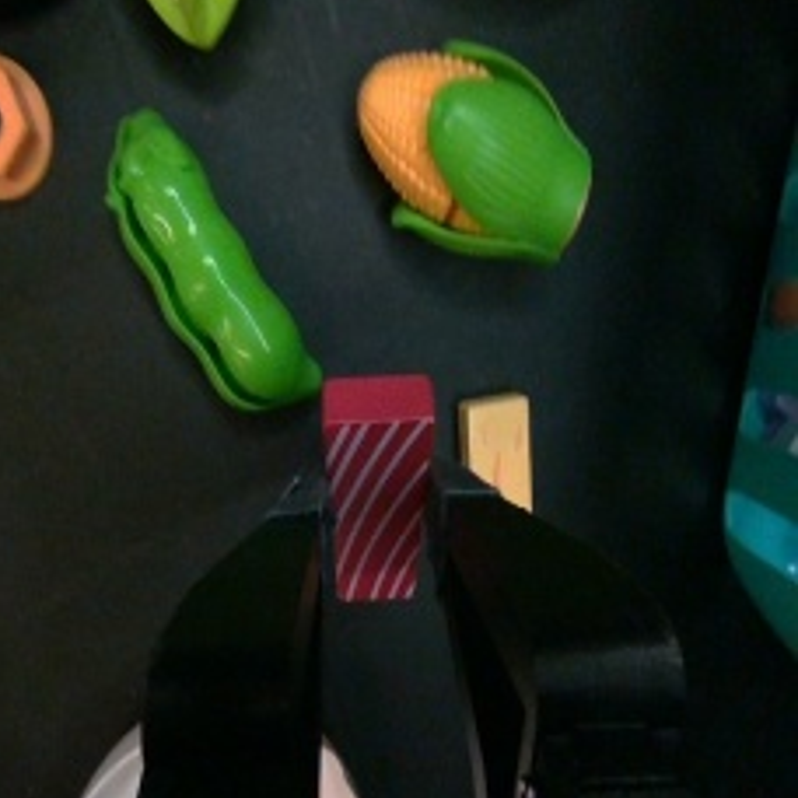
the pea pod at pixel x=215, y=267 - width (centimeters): 3.1
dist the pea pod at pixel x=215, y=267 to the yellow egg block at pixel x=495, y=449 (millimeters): 113
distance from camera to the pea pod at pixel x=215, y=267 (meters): 0.167
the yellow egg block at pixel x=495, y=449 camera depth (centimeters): 20.8
